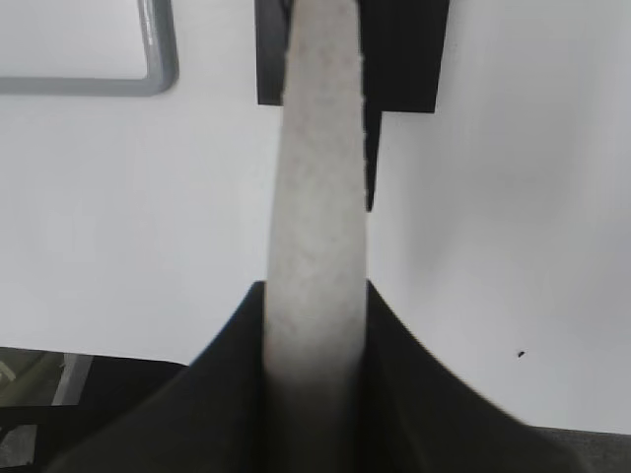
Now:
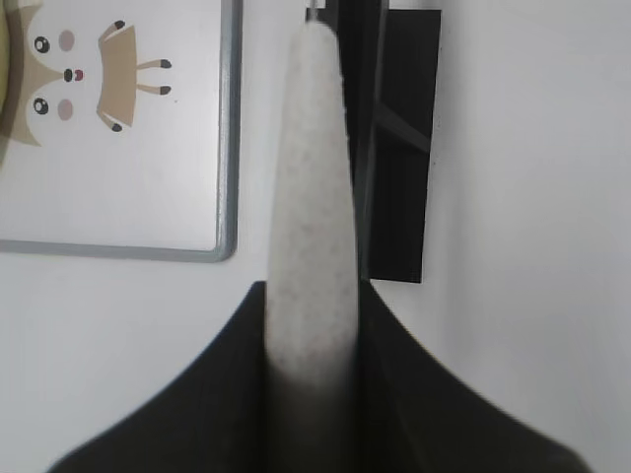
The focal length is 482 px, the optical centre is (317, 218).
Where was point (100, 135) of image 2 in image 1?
out of view
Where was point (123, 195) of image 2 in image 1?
out of view
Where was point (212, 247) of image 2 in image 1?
[144, 75]
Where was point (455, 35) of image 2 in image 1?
out of view
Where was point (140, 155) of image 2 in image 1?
out of view
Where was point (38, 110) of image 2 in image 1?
out of view
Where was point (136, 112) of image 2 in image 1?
out of view
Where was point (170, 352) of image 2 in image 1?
[114, 210]
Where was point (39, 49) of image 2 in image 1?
out of view
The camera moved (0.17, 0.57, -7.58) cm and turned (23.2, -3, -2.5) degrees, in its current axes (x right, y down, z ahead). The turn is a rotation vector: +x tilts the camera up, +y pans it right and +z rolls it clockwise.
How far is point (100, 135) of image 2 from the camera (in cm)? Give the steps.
Match in image 1: out of view, so can't triangulate
Depth: about 30.9 cm
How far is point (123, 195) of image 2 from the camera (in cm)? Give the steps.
Match in image 1: out of view, so can't triangulate
Depth: about 30.9 cm
